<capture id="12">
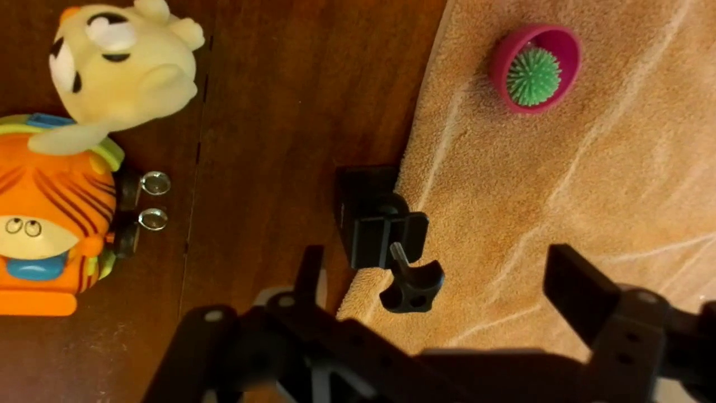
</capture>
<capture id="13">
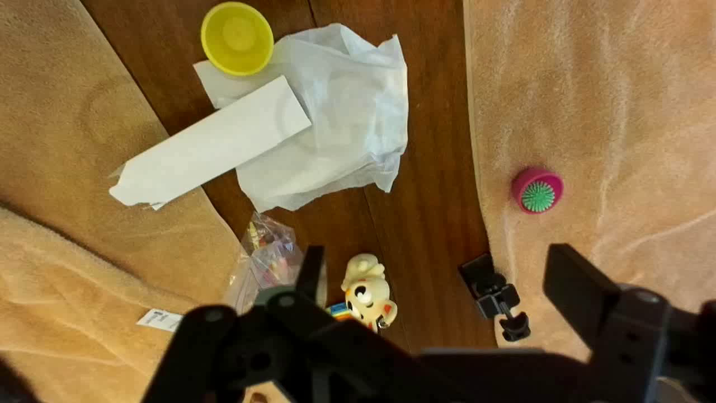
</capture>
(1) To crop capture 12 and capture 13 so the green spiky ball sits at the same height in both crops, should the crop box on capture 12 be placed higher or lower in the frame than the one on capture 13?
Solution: Higher
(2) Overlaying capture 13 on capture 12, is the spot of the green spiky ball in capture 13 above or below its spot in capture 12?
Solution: Below
